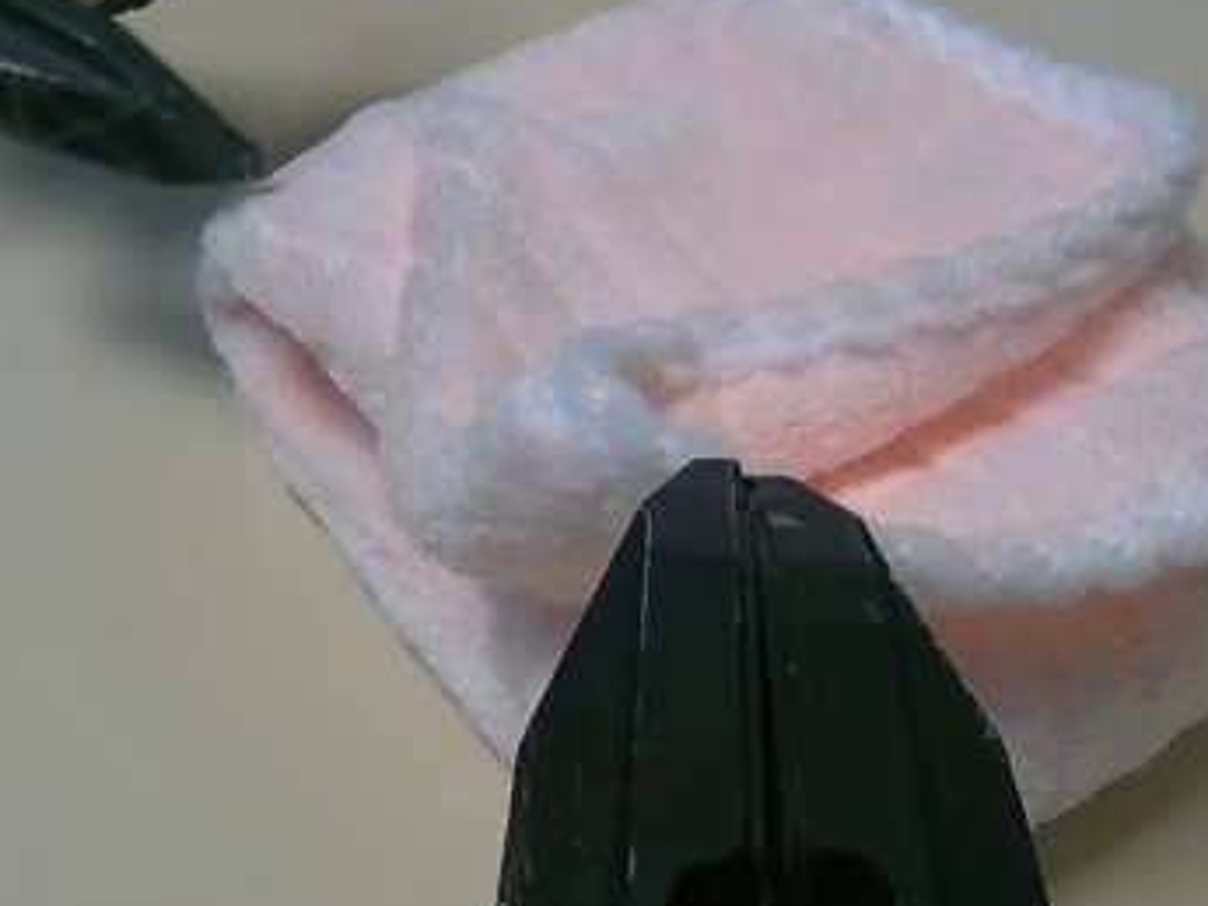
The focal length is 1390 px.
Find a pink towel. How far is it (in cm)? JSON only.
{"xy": [800, 225], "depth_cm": 19.9}
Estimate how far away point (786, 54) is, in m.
0.224
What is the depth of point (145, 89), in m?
0.228
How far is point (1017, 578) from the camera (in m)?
0.157
